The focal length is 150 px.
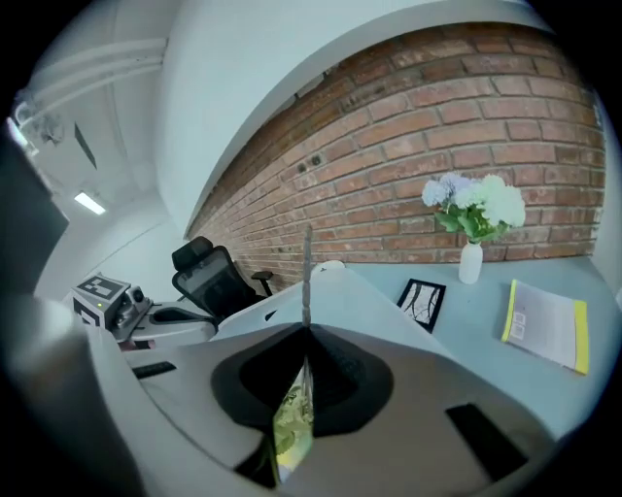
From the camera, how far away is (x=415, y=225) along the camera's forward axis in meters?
0.399

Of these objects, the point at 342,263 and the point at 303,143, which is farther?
the point at 342,263

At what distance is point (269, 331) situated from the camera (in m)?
0.094

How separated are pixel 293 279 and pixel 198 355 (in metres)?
0.970

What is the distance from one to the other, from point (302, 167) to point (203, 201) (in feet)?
3.676

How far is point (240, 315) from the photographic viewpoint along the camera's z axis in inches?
8.67

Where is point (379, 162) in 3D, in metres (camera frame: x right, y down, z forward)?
(0.197, -0.241, 0.367)

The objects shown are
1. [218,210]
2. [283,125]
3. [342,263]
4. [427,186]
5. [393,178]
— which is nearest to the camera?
[427,186]

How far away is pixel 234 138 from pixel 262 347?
661mm

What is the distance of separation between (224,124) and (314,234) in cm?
59.7

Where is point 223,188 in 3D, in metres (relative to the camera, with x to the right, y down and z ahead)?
(-0.623, -0.405, 0.910)

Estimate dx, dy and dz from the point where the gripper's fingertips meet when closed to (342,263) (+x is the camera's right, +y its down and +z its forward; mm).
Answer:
(145, 25, 528)

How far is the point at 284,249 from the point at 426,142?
80.5 centimetres

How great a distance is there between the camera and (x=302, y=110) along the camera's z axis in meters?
0.383

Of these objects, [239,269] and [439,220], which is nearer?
[439,220]

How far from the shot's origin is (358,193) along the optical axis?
455 mm

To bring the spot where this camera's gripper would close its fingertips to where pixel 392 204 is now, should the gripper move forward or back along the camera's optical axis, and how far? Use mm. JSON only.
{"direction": "forward", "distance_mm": 304}

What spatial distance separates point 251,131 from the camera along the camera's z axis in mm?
460

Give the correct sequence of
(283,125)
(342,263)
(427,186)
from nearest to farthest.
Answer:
1. (427,186)
2. (283,125)
3. (342,263)

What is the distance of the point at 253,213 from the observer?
0.853 metres

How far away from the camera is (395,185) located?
0.377 metres

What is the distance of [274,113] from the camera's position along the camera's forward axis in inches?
16.16

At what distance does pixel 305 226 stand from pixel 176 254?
1.013 meters

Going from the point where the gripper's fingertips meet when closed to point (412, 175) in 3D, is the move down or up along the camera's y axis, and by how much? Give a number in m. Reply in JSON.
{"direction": "up", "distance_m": 0.248}

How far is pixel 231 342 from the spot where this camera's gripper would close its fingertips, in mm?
54

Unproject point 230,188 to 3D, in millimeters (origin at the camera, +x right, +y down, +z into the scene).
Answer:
(-526, -376, 857)

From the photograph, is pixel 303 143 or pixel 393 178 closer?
pixel 393 178
